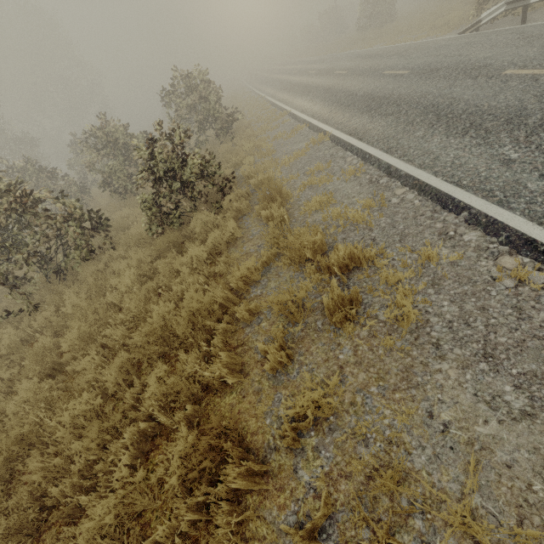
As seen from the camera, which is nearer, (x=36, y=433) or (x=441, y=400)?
(x=441, y=400)

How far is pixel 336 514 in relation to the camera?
2152 mm

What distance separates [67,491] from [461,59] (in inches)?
525

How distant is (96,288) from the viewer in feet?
21.2

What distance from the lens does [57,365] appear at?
523cm

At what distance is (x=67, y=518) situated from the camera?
300 centimetres

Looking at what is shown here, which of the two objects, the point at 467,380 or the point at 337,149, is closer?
the point at 467,380

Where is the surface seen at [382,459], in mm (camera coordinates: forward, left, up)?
(2287, -926, -1576)

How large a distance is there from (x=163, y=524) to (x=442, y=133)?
7.57m

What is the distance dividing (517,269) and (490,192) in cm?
142

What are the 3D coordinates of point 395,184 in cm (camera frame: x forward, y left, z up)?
(519, -236, 166)

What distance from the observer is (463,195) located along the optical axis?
4047 millimetres

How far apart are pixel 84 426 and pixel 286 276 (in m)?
3.51

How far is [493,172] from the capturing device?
4109mm

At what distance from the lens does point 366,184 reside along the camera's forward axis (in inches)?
224

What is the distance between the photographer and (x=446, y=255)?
3.47 m

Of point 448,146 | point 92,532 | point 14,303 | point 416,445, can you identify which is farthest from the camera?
point 14,303

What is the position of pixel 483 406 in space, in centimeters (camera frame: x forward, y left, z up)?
(228, -177, -113)

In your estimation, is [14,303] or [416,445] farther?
[14,303]

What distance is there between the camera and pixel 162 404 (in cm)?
337

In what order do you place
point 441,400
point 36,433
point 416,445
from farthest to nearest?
point 36,433
point 441,400
point 416,445

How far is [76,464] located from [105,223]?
23.2 feet
